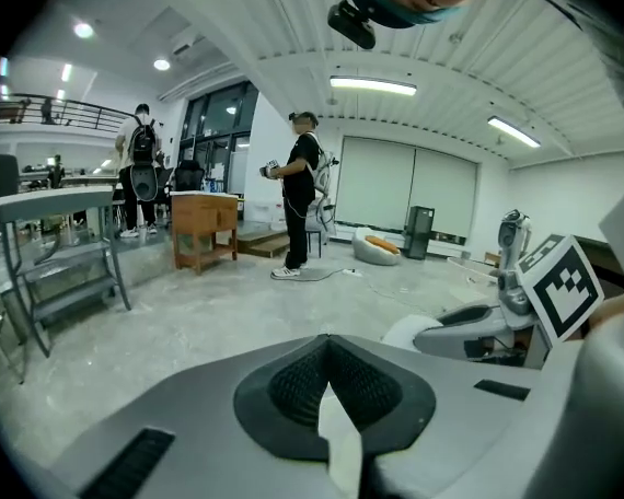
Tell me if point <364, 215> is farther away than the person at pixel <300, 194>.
yes

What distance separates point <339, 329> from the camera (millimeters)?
around 942 millimeters

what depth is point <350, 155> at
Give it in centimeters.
around 364.1 centimeters

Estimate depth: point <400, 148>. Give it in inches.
around 128.6 inches

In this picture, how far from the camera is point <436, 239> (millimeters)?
around 3433 millimeters

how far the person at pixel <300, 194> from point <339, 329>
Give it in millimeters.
around 1168 millimeters

